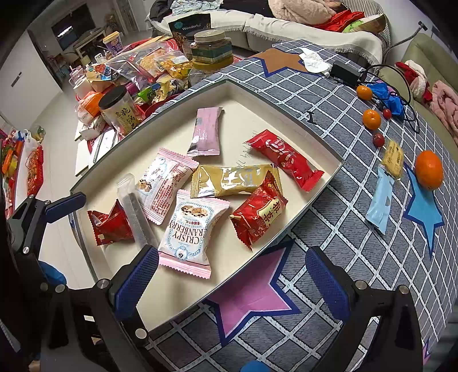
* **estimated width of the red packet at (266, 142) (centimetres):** 2.6
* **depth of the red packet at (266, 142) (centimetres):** 18.5
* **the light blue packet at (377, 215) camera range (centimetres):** 15.5
